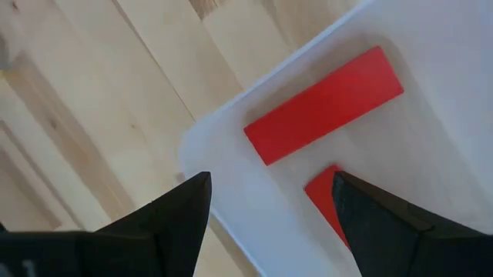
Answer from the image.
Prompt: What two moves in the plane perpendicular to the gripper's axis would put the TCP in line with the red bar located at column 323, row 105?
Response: Right by 3.2 cm, up by 2.5 cm.

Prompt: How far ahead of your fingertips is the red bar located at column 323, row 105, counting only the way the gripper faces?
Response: 4.2 cm.

